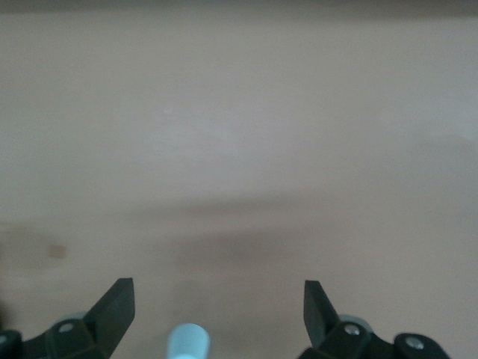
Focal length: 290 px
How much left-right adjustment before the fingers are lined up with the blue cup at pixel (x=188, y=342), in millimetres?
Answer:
Left: 79 mm
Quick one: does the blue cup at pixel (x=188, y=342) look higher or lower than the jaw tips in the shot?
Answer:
Lower
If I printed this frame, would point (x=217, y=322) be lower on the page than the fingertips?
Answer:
Yes
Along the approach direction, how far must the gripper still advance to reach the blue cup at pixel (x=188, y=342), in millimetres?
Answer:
318 mm
